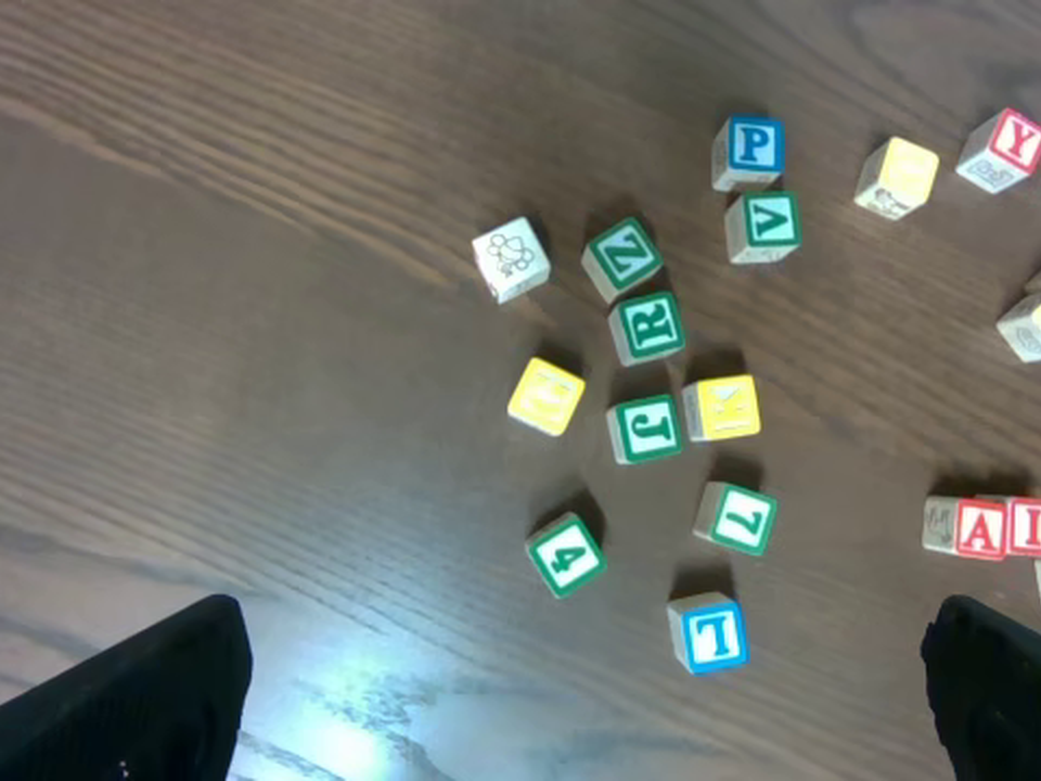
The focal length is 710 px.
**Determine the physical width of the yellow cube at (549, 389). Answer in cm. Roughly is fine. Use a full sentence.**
The estimated width of the yellow cube at (549, 389) is 3cm.

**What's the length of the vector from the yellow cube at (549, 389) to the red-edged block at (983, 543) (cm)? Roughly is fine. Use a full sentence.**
Measured point to point, the yellow cube at (549, 389) and the red-edged block at (983, 543) are 24cm apart.

